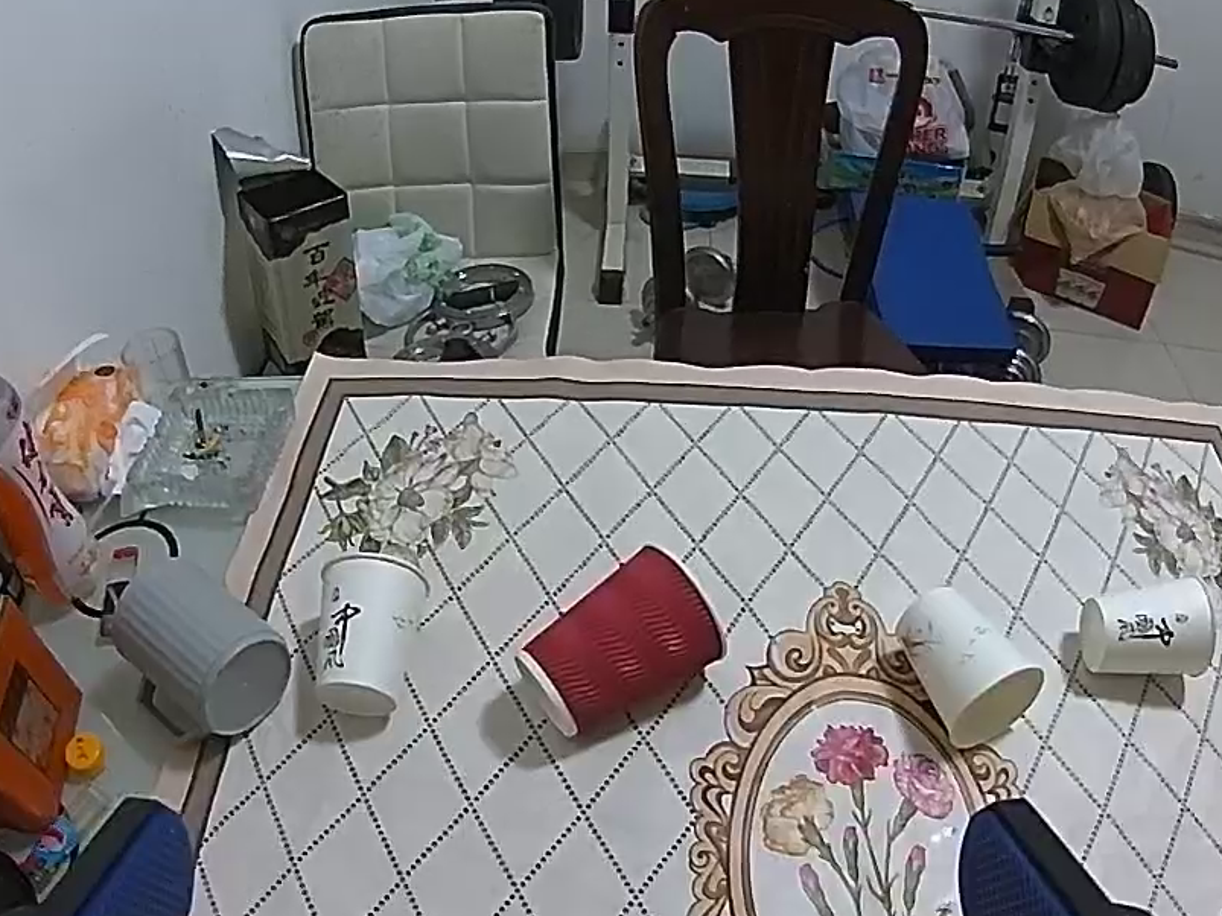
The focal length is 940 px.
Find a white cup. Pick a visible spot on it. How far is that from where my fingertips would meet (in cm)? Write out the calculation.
Where the fingertips would meet: at (568, 773), depth ≈ 13.1 cm
White cup: at (364, 633), depth ≈ 57.0 cm
Ahead = object depth - fingertip depth = 57.0 - 13.1 = 43.9 cm
Right of the fingertips ≈ -12.8 cm
Down from the fingertips ≈ 3.0 cm
Straight-line distance = √(ahead² + right² + down²) = √(43.9² + (-12.8)² + 3.0²) = 45.8 cm
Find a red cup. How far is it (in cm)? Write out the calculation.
Position in the image: (621, 644)
Edges: (545, 715), (699, 589)
Size in pixels = √((699 - 545)² + (715 - 589)²) = 199 px
Physical size ≈ 11.8 cm
Distance = focal length × physical size / size in pixels = 940 × 11.8 / 199 = 55.7 cm
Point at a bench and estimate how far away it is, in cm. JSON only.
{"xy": [935, 282], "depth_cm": 174.1}
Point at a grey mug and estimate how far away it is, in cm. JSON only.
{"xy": [198, 650], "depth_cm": 54.1}
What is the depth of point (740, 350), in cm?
138.3
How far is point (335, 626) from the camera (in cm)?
57.5
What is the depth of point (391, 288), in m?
1.316
